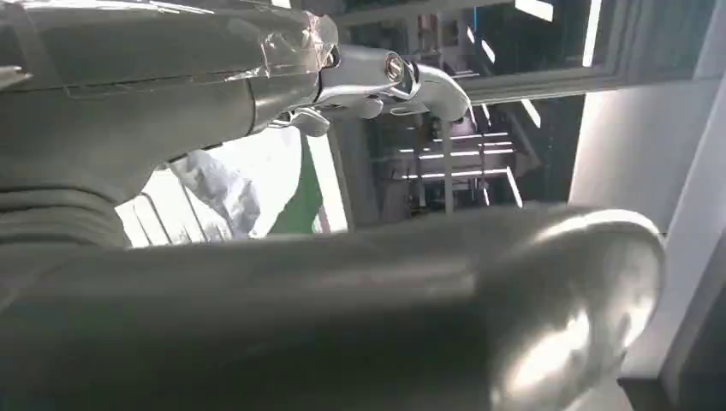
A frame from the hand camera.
Input: Point <136, 232> closer than 700 mm to the lens? (yes/no)
Output: Yes.
